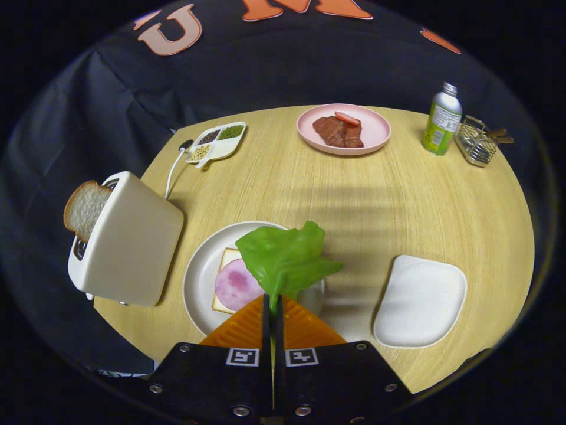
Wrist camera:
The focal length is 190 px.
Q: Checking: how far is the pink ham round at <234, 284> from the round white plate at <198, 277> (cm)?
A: 7.5 centimeters.
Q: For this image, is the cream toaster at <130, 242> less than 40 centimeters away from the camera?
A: Yes.
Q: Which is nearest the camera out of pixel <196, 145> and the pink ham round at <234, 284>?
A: The pink ham round at <234, 284>.
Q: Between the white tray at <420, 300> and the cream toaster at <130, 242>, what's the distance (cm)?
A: 41.3 centimeters.
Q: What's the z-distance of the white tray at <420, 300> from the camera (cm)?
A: 18.3 centimeters.
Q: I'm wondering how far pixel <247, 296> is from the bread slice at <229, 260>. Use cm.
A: 6.4 centimeters.
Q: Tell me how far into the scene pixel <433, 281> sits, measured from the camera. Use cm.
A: 18.8 centimeters.
